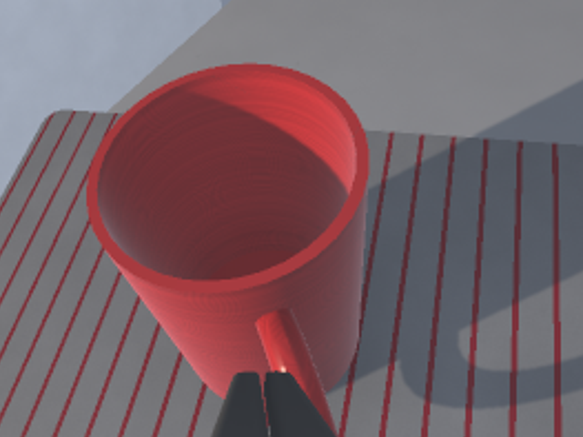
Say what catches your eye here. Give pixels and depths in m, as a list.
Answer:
- mug (238,211): 0.212 m

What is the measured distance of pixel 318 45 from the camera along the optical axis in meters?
0.316

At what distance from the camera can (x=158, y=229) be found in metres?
0.182

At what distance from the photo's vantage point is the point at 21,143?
25.42 inches

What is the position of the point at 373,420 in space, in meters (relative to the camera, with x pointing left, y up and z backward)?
(-0.029, -0.074, -0.202)

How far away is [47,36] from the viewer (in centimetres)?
61.1

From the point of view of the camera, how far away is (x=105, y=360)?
0.220 meters

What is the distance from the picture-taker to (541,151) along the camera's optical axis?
262 millimetres

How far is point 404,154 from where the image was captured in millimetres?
268

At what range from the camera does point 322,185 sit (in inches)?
7.17
